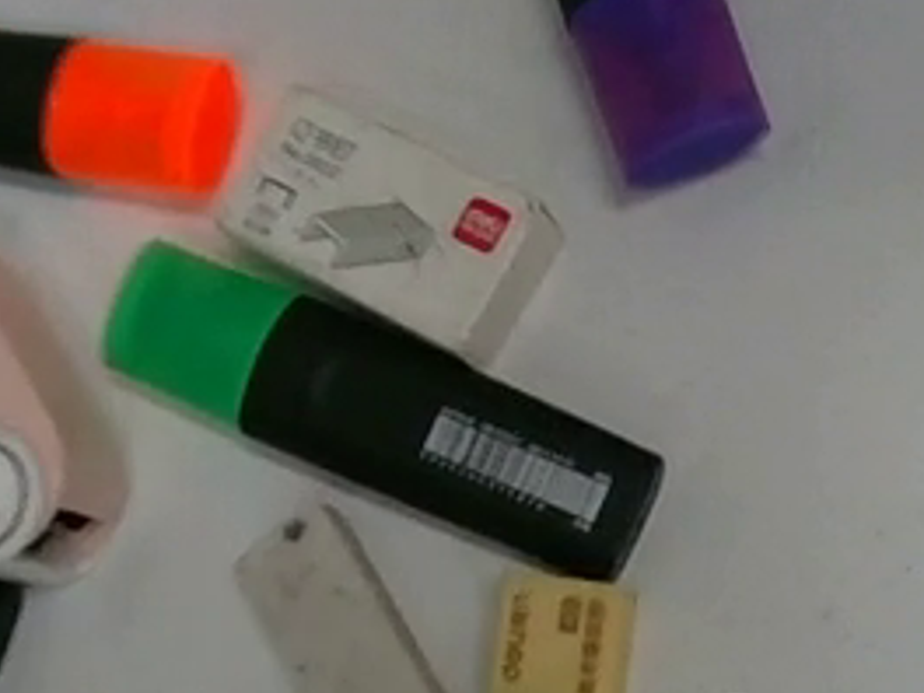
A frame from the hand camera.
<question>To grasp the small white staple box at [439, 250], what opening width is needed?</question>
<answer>Around 0.030 m across.</answer>
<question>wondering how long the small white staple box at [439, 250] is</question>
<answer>About 0.055 m, I think.</answer>
